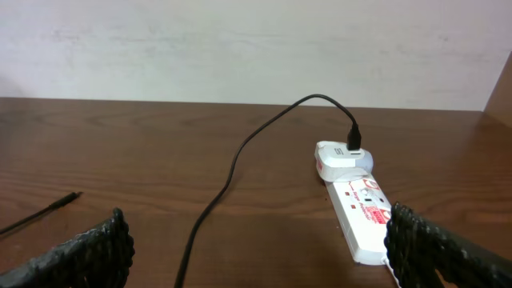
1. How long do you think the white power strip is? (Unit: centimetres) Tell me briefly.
It's about 15.6 centimeters long.
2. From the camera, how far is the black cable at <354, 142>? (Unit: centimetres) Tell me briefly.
About 33.9 centimeters.
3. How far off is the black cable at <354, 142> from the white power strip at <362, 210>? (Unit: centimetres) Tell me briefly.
They're about 9.2 centimeters apart.
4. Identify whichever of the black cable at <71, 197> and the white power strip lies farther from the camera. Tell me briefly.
The black cable is further away.
